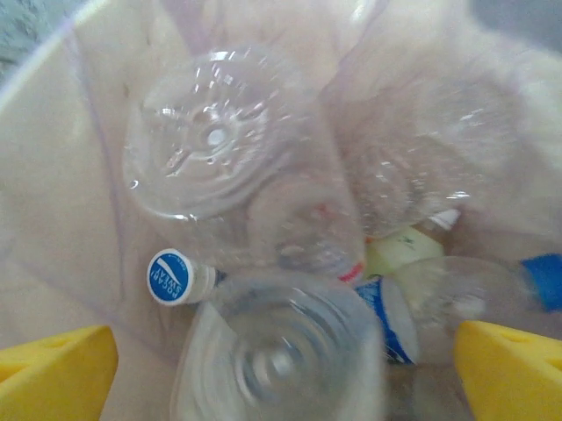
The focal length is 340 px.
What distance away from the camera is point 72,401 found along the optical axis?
0.076 meters

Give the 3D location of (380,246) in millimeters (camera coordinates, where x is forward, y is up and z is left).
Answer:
(254, -26, -73)

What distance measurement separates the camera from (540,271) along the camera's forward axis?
7.26 inches

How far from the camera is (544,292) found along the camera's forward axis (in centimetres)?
18.0

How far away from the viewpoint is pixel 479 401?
0.083 meters

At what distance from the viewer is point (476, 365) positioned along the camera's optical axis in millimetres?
85

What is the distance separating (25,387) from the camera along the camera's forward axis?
0.063 meters

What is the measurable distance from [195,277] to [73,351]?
0.336 feet

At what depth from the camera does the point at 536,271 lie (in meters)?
0.185

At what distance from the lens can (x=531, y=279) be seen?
0.185 m

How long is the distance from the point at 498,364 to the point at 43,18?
0.609 meters

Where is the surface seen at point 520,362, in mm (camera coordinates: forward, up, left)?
(69, -31, -49)

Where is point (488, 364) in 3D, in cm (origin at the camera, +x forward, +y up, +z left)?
(7.9, -3.6, -4.8)

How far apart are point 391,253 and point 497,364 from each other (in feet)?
0.579

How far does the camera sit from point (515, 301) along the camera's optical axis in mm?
184
